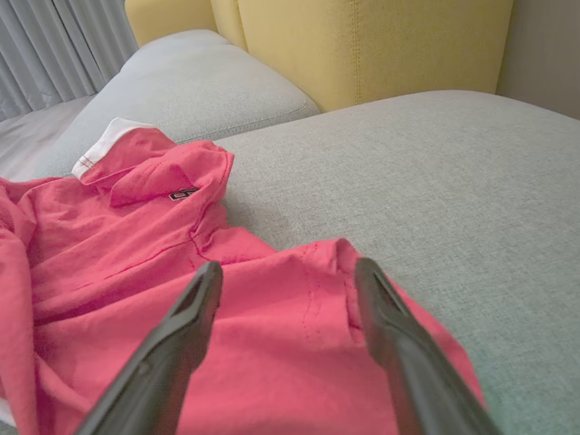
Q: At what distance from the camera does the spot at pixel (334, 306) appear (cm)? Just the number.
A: 14.0
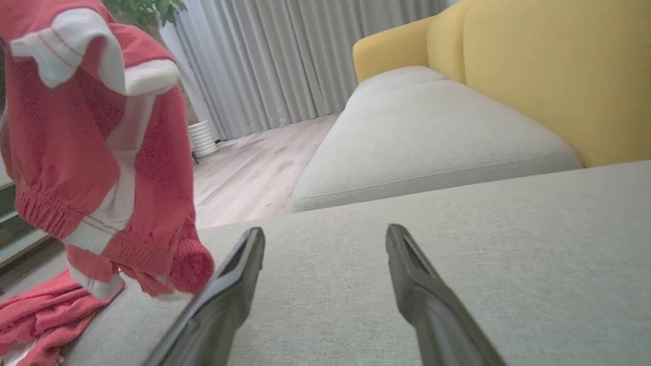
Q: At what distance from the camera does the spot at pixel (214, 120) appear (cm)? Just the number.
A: 400.2
